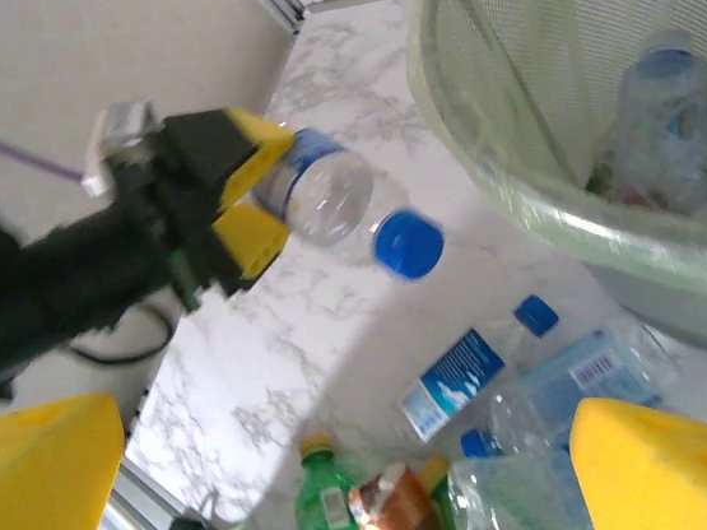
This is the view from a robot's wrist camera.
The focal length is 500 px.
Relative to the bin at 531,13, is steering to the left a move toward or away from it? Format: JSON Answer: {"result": "away from"}
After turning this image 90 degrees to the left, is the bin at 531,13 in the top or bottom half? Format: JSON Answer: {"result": "top"}
